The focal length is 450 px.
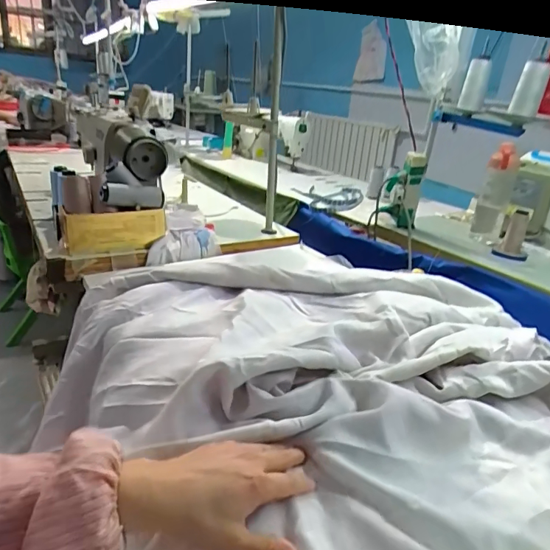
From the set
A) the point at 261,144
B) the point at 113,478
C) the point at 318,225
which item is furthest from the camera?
the point at 261,144

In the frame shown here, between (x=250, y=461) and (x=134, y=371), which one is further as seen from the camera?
(x=134, y=371)

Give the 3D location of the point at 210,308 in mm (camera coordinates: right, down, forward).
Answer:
(-94, 49, 651)

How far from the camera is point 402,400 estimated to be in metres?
0.464

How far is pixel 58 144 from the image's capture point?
5.662 ft

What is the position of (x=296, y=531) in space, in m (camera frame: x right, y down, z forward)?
(0.017, 0.206, 0.361)

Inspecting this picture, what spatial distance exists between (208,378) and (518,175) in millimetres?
950

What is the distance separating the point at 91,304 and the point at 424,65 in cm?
84.9

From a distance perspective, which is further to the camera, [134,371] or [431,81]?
[431,81]

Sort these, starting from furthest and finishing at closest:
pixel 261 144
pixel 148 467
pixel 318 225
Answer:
pixel 261 144 → pixel 318 225 → pixel 148 467

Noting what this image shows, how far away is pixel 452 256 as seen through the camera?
1042 millimetres

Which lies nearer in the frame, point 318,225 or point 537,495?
point 537,495

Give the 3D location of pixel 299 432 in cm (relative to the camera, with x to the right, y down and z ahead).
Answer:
(2.5, 15.7, 44.9)

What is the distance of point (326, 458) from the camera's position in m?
0.426

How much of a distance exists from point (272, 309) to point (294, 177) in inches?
49.85

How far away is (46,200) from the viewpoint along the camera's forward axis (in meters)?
1.157

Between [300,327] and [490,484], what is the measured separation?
10.89 inches

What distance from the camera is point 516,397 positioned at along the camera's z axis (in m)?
0.551

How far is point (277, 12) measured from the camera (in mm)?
894

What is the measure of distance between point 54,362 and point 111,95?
1143 mm

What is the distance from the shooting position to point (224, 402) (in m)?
0.469

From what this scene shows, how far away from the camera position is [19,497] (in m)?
0.299

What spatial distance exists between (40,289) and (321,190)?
0.965 m
